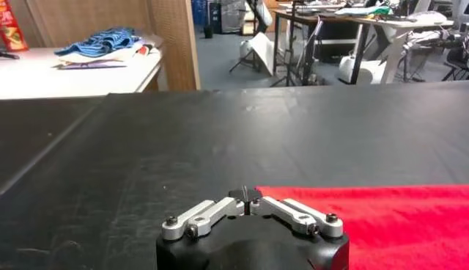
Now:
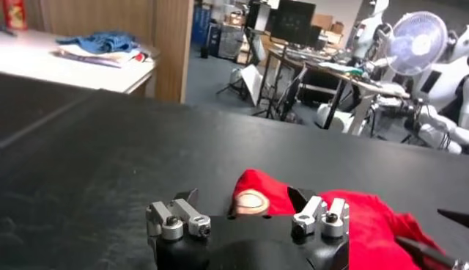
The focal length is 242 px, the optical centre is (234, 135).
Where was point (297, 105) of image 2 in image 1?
[315, 64]
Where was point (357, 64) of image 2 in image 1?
[379, 2]
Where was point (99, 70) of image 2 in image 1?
[104, 74]
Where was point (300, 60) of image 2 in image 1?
[312, 14]
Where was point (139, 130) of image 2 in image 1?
[159, 131]
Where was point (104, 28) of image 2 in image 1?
[101, 29]
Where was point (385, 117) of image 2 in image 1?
[418, 56]
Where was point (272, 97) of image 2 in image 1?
[289, 61]
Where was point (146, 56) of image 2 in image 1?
[150, 48]
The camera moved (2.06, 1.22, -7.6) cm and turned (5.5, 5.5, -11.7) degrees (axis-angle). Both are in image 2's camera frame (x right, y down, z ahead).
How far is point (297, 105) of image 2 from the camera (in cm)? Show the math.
Match in image 1: (315, 64)
Lens distortion: small
Corrected for the turn = (315, 64) rotated by (-5.5, -5.5, 11.7) degrees = (298, 105)
Shift in x = 298 − 297 = 1 px, too small to triangulate
Estimated depth ≈ 370.3 cm
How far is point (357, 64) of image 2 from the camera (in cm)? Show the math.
Match in image 1: (379, 2)
Lens distortion: small
Corrected for the turn = (379, 2) rotated by (-5.5, -5.5, 11.7) degrees = (363, 63)
Shift in x = 363 − 357 = 6 px, too small to triangulate
Estimated depth ≈ 256.3 cm
